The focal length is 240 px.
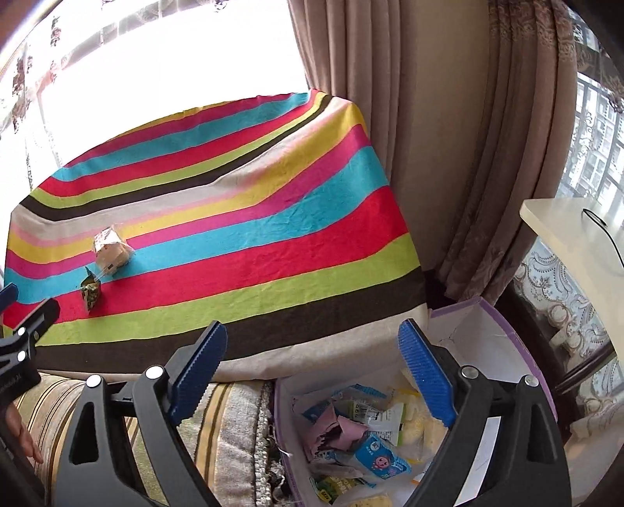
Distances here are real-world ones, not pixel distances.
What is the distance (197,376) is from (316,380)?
223 millimetres

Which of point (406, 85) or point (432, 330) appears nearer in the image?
point (432, 330)

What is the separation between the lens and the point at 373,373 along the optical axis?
12.75 inches

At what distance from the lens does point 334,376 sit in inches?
11.05

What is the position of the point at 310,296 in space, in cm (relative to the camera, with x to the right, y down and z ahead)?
(-0.3, 4.1, 26.3)

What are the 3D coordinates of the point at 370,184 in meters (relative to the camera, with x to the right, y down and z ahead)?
(0.074, -0.098, 0.297)

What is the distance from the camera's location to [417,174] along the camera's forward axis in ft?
2.002

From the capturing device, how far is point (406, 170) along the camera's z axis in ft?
1.928

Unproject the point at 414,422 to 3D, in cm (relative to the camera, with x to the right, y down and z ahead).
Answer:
(12.8, 20.7, 23.2)

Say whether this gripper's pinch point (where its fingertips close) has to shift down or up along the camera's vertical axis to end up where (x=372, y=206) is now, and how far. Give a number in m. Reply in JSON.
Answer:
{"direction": "up", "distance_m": 0.104}

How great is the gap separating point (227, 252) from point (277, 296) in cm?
10.7

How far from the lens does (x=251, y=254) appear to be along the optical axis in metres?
0.312

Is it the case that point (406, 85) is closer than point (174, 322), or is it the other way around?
point (174, 322)

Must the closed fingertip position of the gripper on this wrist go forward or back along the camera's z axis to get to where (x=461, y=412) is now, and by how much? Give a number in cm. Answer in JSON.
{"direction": "back", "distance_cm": 8.0}

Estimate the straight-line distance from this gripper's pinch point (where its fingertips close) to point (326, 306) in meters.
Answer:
0.126

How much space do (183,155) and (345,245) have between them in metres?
0.488

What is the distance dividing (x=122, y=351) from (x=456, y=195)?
3.144 feet

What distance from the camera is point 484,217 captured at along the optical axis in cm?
61.5

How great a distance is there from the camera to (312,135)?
0.360 meters

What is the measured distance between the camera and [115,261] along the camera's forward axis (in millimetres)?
270

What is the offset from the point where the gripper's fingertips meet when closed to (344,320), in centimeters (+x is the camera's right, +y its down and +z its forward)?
(3.1, 2.6, 11.1)

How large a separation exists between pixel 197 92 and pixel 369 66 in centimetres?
46.7

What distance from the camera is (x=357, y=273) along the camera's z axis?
284 mm

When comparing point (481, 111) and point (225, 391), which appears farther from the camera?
point (481, 111)

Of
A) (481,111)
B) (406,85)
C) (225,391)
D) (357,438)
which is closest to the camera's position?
(225,391)

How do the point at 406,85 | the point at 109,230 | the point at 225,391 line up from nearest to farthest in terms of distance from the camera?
1. the point at 225,391
2. the point at 109,230
3. the point at 406,85

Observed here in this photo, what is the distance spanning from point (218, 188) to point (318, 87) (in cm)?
32.4
